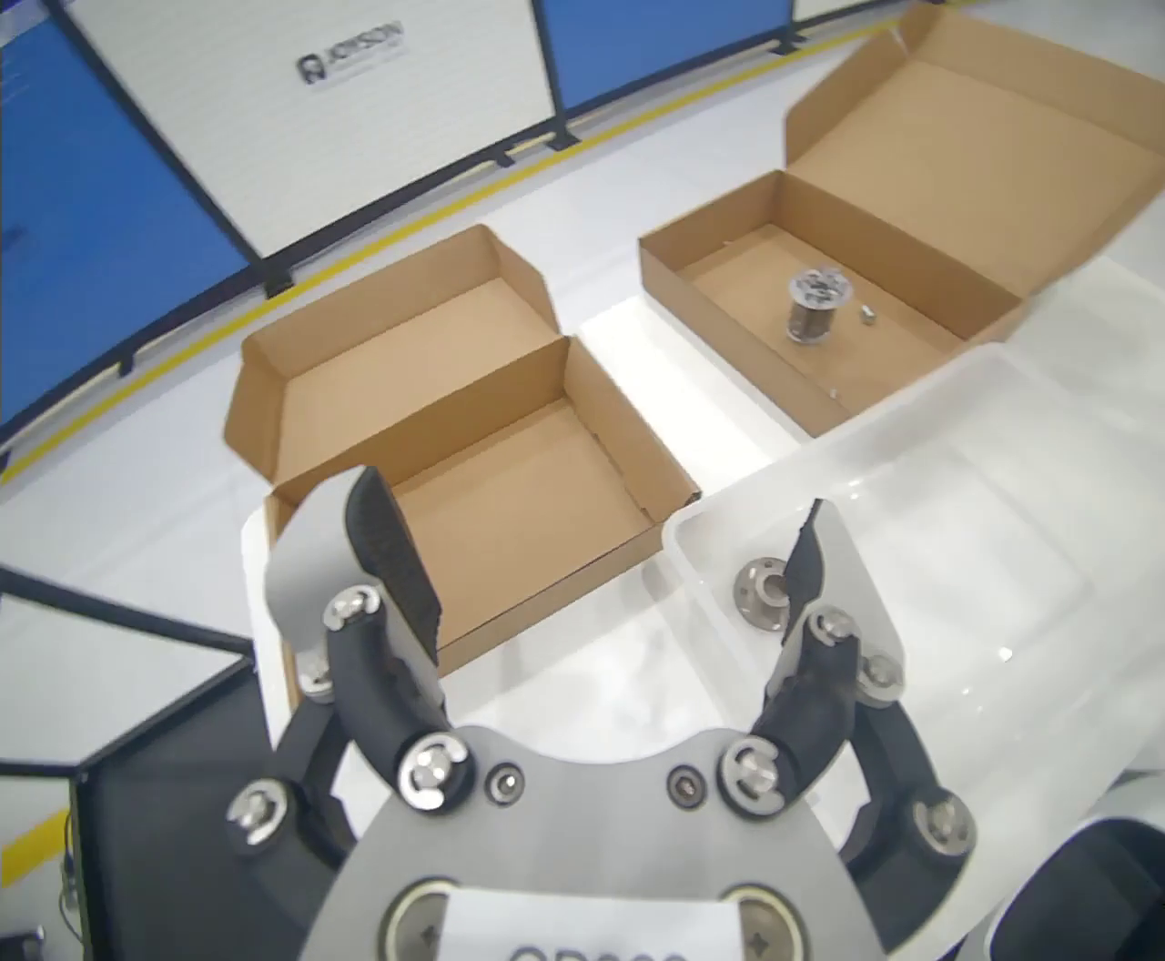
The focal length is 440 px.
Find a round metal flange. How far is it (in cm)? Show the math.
Location: (758, 589)
Edges: (760, 557), (760, 629)
Apparent span = 629 - 557 = 72 px
Real span ≈ 5.3 cm
Depth = focal length · real span / apparent span = 440 · 5.3 / 72 = 32.4 cm
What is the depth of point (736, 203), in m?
0.520
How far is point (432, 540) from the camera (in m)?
0.406
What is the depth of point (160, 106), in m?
1.220
